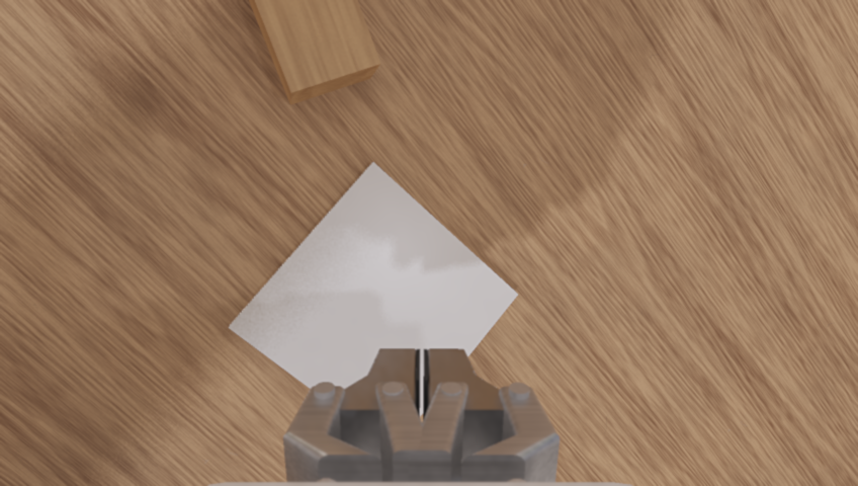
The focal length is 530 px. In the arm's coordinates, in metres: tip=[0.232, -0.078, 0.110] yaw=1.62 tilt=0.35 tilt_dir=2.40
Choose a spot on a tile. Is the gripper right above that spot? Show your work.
Tile: at (371, 290)
Where the gripper would land: (381, 333)
Gap right in the picture ~ -0.004 m
Gap up in the picture ~ 0.017 m
Picture right, in the arm's axes = (cos(yaw), sin(yaw)) = (cos(1.62), sin(1.62)) = (-0.049, 0.999)
Picture up, in the arm's axes = (-sin(yaw), cos(yaw)) = (-0.999, -0.049)
Move = gap right * picture right + gap up * picture up = -0.004 * (-0.049, 0.999) + 0.017 * (-0.999, -0.049) = (-0.017, -0.005) m
Goal = tip + move = (0.232, -0.078) + (-0.017, -0.005) = (0.215, -0.083) m
Length of the move = sqrt((-0.017)**2 + (-0.005)**2) = 0.018 m
Lined up (within 0.02 m)? 0.018 < 0.02, so yes
